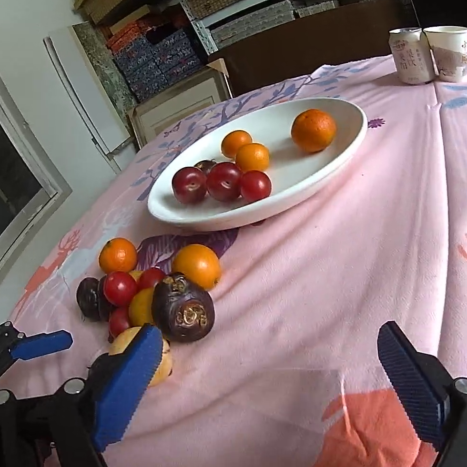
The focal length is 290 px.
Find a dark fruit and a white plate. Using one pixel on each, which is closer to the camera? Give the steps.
Dark fruit: pixel (183, 309), depth ≈ 17.5 cm
White plate: pixel (262, 126), depth ≈ 39.1 cm
Depths: 17.5 < 39.1
Closer to the camera: dark fruit
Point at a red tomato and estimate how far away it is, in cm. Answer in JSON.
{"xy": [119, 287], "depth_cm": 20.5}
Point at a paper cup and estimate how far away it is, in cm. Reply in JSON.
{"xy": [450, 44], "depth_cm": 28.6}
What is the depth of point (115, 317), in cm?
20.1
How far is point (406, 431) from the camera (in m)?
0.100
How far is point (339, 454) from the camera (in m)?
0.103
